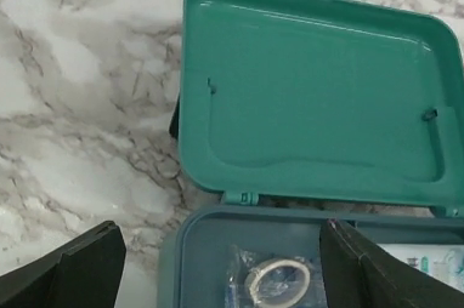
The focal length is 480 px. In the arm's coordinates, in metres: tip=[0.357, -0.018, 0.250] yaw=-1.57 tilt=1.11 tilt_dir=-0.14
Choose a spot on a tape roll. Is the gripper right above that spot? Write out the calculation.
Tape roll: pixel (283, 301)
Spot straight below the gripper: (170, 250)
Offset right in the image ≈ 0.066 m
Offset up in the image ≈ -0.028 m
Image right, in the arm's axes = (cos(yaw), sin(yaw)) = (cos(-1.57), sin(-1.57)) = (0.001, -1.000)
Image up, in the arm's axes = (-sin(yaw), cos(yaw)) = (1.000, 0.001)
Move = offset right × image right + offset up × image up = 0.066 × (0.001, -1.000) + (-0.028) × (1.000, 0.001) = (-0.028, -0.066) m
Goal = tip + move = (0.357, -0.018) + (-0.028, -0.066) = (0.329, -0.084) m
Distance to move = √((-0.028)² + (-0.066)²) = 0.072 m
Lined up (within 0.02 m)? 0.072 ≥ 0.02, so no
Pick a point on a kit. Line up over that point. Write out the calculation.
Kit: pixel (324, 97)
Spot straight below the gripper: (170, 250)
Offset right in the image ≈ 0.114 m
Offset up in the image ≈ 0.114 m
Image right, in the arm's axes = (cos(yaw), sin(yaw)) = (cos(-1.57), sin(-1.57)) = (0.001, -1.000)
Image up, in the arm's axes = (-sin(yaw), cos(yaw)) = (1.000, 0.001)
Move = offset right × image right + offset up × image up = 0.114 × (0.001, -1.000) + 0.114 × (1.000, 0.001) = (0.114, -0.114) m
Goal = tip + move = (0.357, -0.018) + (0.114, -0.114) = (0.471, -0.132) m
Distance to move = √(0.114² + (-0.114)²) = 0.161 m
Lined up already (within 0.02 m)? 0.161 ≥ 0.02, so no
